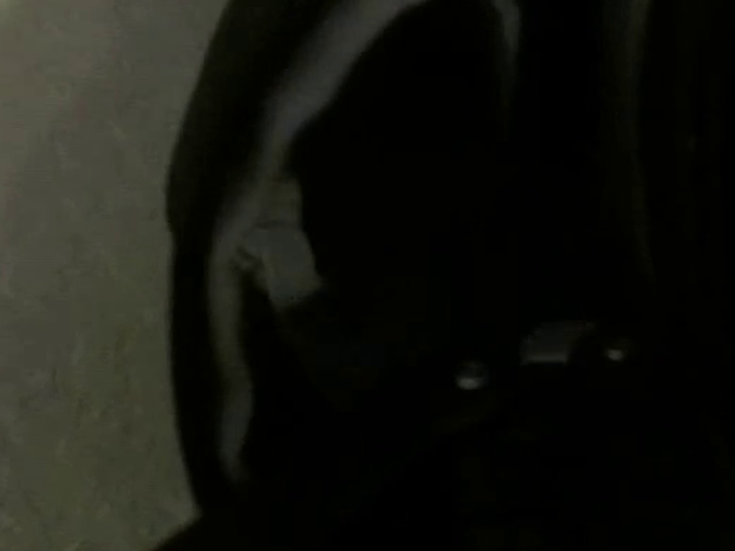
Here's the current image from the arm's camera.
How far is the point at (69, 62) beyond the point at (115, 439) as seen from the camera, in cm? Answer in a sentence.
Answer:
The additional distance from the camera to the point at (69, 62), beyond the point at (115, 439), is 6.0 cm.
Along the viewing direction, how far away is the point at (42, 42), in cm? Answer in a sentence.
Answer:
Seen from the camera, the point at (42, 42) lies at a depth of 28.4 cm.
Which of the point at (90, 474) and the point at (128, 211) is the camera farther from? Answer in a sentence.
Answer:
Of the pair the point at (90, 474) and the point at (128, 211), the one farther out is the point at (128, 211).
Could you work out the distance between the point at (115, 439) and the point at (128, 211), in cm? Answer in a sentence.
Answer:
From the point at (115, 439) to the point at (128, 211) it is 6.3 cm.
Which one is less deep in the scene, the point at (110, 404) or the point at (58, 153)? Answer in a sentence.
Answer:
Between the point at (58, 153) and the point at (110, 404), the nearer to the camera turns out to be the point at (110, 404).
